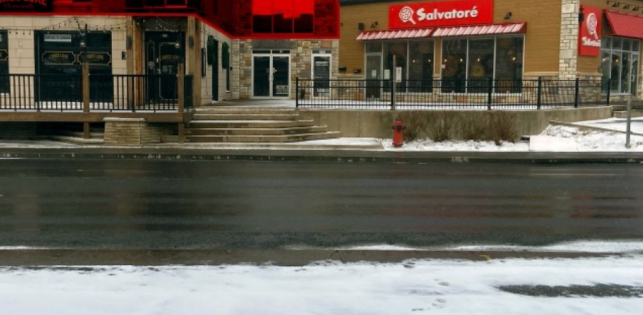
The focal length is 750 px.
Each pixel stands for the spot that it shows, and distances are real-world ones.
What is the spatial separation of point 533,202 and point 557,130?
13.3 m

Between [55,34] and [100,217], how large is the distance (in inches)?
669

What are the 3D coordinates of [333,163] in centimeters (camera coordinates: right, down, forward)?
(27, 14, 1777)

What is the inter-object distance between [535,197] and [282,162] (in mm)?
6930

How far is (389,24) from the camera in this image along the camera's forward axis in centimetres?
3479

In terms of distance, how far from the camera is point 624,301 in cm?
606

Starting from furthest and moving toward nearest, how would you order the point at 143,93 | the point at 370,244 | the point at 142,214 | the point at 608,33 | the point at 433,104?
1. the point at 608,33
2. the point at 433,104
3. the point at 143,93
4. the point at 142,214
5. the point at 370,244

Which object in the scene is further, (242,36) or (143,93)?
(242,36)

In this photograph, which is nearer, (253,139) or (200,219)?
(200,219)

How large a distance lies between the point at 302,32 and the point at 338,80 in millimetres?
11007

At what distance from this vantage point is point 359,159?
18708 mm

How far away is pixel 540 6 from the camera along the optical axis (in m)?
30.4

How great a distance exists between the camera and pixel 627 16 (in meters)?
33.5

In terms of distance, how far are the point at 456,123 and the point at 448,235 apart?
13.9 m

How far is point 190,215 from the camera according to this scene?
10.0m

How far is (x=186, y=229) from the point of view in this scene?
9060 mm

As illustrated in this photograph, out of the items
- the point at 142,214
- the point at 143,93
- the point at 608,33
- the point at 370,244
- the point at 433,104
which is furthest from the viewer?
the point at 608,33

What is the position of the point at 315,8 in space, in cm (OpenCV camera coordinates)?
(-28, -687, 3476)

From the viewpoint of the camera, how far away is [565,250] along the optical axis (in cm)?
832

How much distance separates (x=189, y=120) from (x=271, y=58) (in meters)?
13.4

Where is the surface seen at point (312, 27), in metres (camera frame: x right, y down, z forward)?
(-0.45, -6.00, 34.66)

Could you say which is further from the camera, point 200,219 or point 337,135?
point 337,135

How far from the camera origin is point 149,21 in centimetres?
2528
